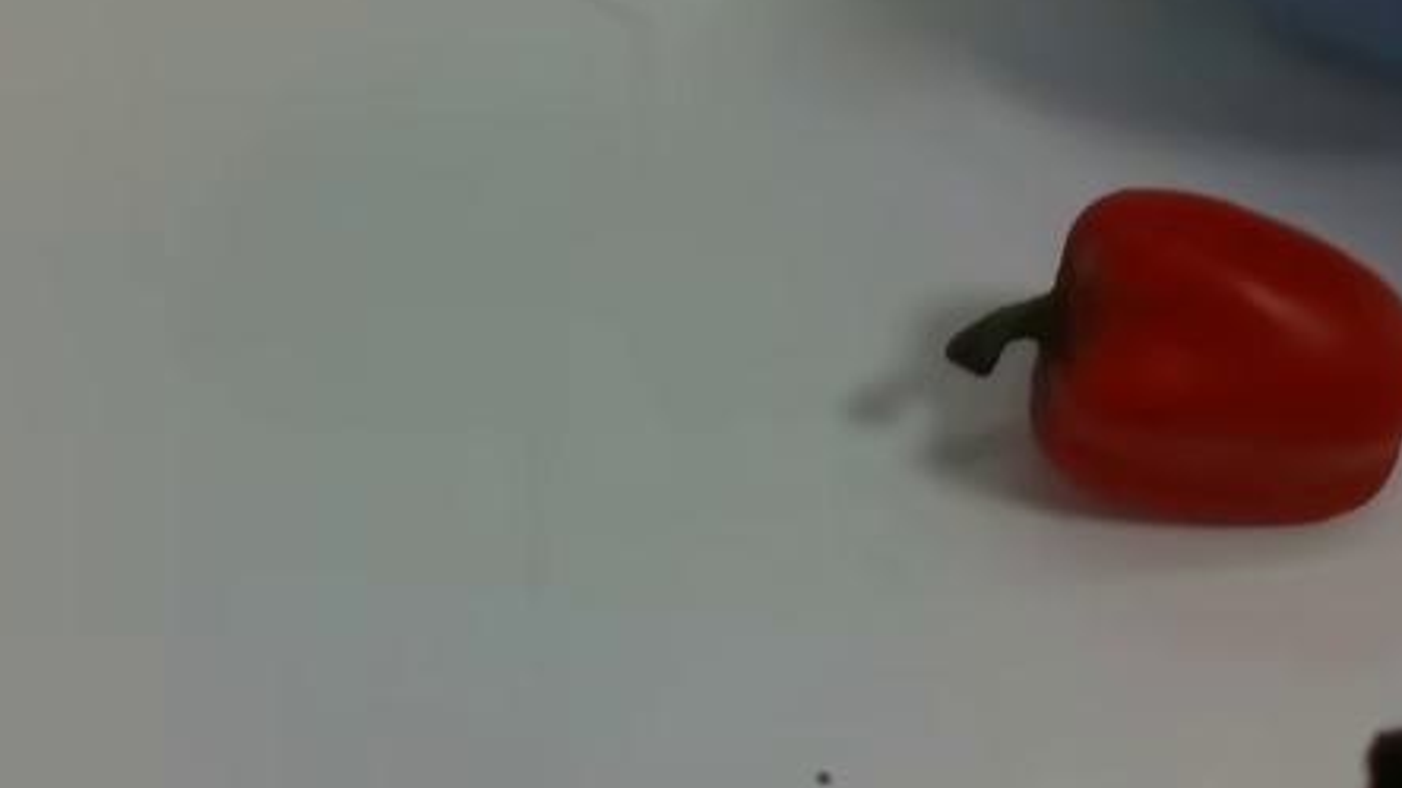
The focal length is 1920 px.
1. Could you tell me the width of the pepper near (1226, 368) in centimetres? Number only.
9.0
